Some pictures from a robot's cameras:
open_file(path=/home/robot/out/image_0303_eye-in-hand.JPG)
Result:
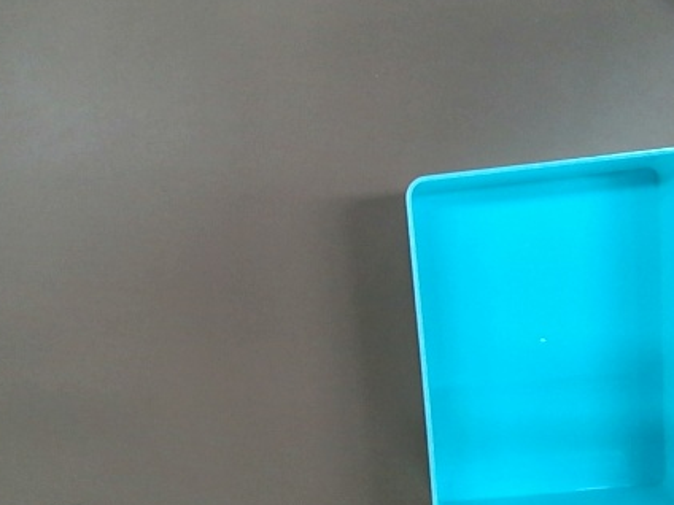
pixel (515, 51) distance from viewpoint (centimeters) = 55.3
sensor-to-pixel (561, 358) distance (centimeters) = 57.5
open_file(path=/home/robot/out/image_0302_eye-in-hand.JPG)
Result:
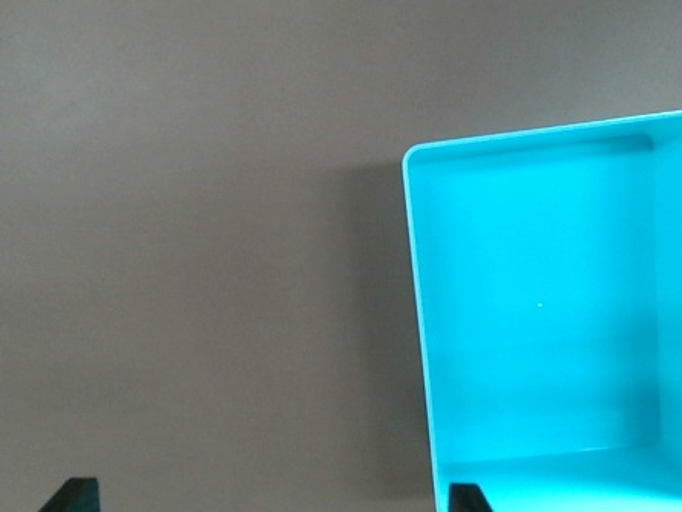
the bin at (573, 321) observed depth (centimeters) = 56.9
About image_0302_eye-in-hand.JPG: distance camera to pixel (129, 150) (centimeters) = 55.2
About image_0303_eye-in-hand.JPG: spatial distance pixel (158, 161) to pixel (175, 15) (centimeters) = 12.8
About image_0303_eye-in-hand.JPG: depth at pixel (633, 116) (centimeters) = 55.7
